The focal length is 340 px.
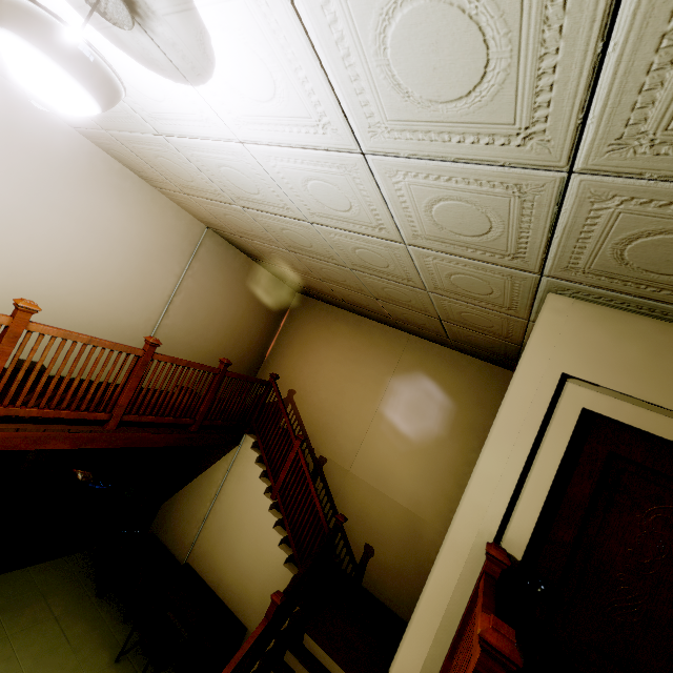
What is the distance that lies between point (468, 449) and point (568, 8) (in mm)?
5589

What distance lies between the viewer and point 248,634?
471 cm

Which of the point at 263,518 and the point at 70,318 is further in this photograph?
the point at 263,518

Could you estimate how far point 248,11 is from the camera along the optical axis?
1.32 metres

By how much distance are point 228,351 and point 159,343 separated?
118 inches

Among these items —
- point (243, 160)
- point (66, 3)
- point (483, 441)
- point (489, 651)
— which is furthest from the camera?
point (483, 441)

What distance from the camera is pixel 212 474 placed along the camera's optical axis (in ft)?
18.6

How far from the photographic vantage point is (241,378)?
509cm

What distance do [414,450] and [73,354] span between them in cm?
534

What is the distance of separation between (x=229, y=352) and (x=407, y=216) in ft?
17.4

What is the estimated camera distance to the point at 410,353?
634 cm

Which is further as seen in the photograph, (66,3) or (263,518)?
(263,518)

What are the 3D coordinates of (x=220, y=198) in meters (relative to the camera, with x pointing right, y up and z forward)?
(-1.28, 1.53, 3.71)

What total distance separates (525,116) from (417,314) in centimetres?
359

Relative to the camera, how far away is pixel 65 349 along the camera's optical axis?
172 inches

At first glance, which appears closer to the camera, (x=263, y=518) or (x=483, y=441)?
(x=263, y=518)

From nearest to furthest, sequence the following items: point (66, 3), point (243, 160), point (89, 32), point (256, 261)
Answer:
1. point (66, 3)
2. point (89, 32)
3. point (243, 160)
4. point (256, 261)

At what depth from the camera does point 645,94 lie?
1.00 metres

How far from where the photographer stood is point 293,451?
5211mm

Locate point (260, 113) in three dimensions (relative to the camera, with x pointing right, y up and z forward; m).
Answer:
(-0.43, 1.27, 1.92)

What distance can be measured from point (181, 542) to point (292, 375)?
3474 mm

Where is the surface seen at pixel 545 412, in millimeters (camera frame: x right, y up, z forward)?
(1386, -506, 2234)

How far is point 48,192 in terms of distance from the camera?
12.2ft
